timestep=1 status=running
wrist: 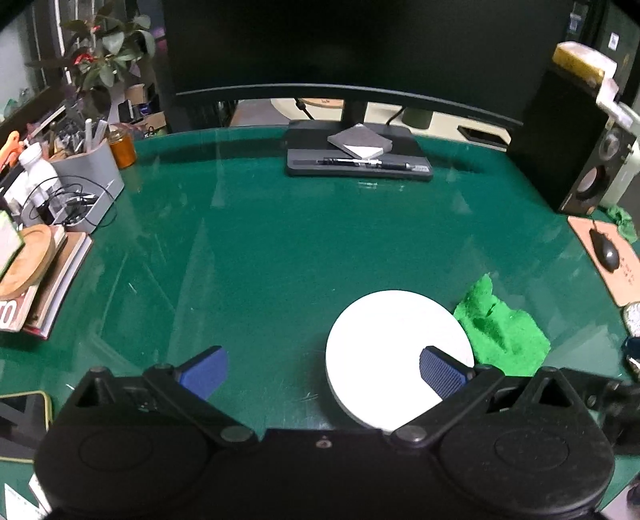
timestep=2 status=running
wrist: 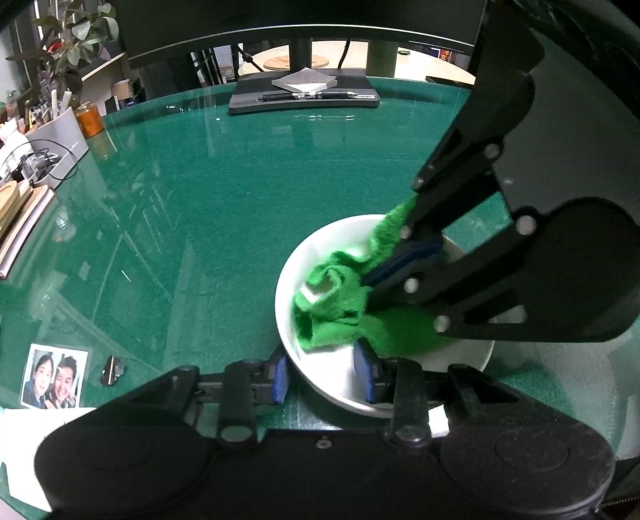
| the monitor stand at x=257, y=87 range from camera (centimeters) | 39.6 |
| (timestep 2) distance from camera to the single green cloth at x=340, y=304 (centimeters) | 15.8 |
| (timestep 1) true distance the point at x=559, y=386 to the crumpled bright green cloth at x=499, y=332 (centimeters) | 21.4 |
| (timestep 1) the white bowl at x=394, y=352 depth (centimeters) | 19.8 |
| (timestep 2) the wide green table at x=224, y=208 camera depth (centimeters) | 25.2 |
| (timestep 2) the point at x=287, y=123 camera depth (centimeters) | 34.6 |
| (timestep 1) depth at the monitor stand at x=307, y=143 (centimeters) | 42.8 |
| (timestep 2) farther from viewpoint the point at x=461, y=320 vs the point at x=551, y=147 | point at x=461, y=320 |
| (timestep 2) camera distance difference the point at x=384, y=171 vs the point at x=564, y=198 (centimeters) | 21.8 |
